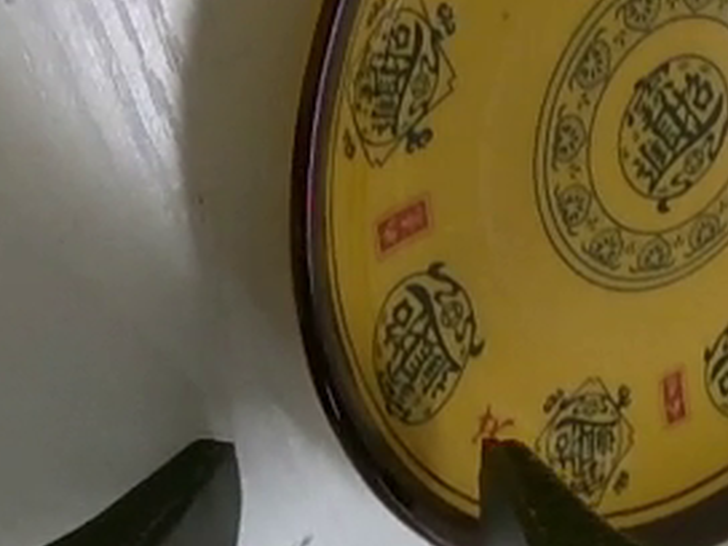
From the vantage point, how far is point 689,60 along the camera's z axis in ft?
0.539

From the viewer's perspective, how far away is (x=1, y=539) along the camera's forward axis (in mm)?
141

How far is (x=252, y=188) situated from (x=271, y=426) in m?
0.038

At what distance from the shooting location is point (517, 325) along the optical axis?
0.166 m

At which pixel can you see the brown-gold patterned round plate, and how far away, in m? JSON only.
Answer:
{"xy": [681, 119], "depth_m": 0.167}

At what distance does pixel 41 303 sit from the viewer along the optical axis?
0.133m

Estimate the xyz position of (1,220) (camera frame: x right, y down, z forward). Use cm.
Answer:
(-4.3, -0.6, 12.6)

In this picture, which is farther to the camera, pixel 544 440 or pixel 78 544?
pixel 544 440

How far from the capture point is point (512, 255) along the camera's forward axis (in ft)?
0.530

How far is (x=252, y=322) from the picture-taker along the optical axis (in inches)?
5.82

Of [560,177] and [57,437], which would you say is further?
[560,177]

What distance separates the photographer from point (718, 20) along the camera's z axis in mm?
164

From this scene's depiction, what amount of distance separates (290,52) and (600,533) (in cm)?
7.2

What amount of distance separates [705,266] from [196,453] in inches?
3.90

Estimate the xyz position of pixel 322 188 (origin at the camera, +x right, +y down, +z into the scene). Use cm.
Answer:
(-0.5, -1.0, 13.2)

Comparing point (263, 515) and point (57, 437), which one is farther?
point (263, 515)

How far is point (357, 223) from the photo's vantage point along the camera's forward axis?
0.141 metres
